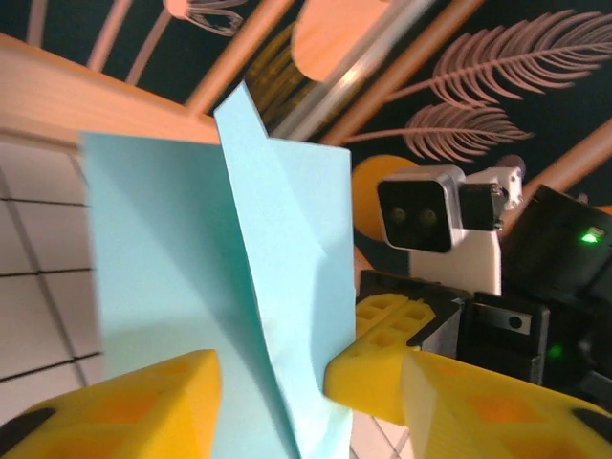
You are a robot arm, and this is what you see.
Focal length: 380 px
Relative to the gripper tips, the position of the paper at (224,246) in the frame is higher.
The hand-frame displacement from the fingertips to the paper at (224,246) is 3 cm to the left, 1 cm up and 4 cm forward.
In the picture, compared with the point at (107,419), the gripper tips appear higher.
